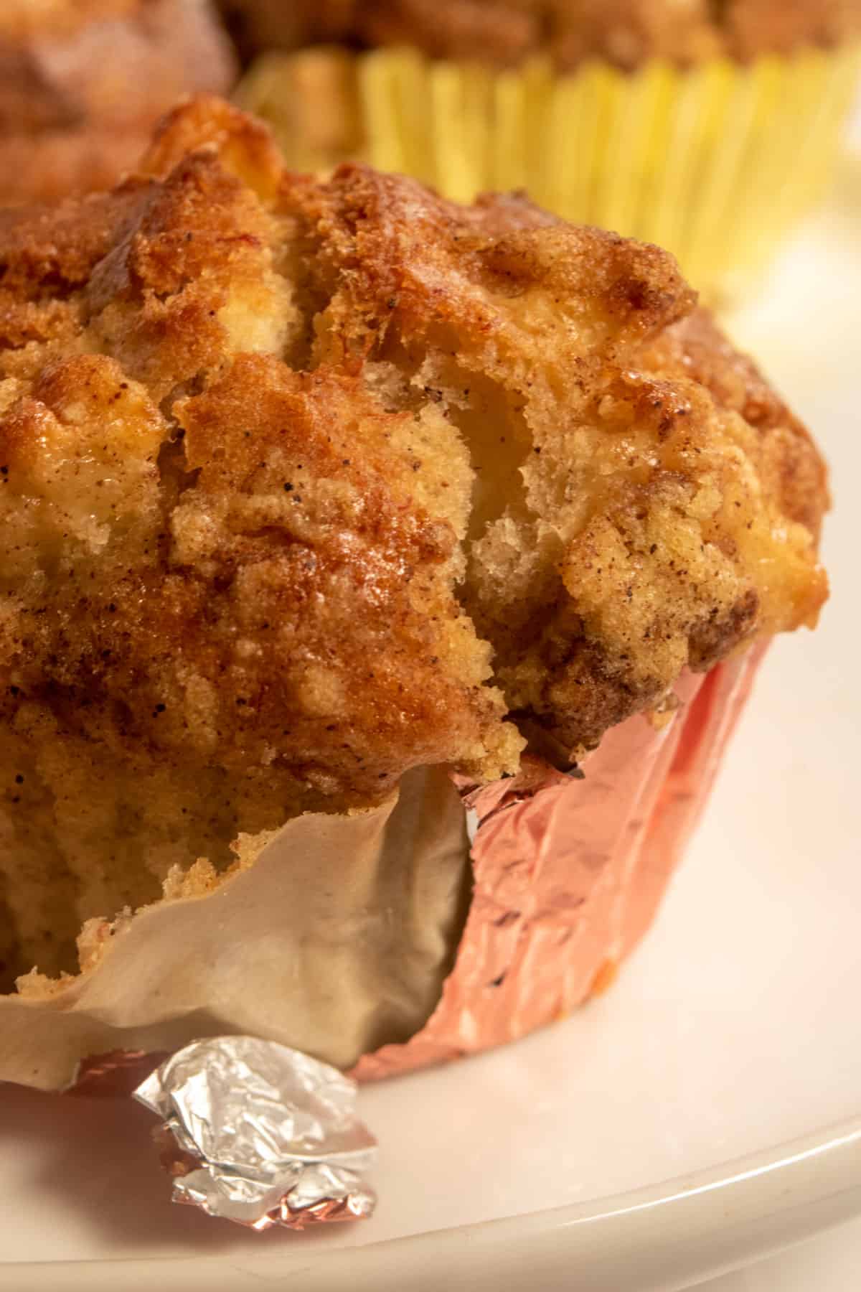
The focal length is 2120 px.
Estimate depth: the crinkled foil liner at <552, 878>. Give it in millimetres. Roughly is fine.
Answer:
156
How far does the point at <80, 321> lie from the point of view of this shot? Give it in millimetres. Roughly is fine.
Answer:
148
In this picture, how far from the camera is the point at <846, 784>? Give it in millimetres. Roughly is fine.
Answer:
187
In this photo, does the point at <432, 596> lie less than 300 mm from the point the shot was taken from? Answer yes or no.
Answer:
yes
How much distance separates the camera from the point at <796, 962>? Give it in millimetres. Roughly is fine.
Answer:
168
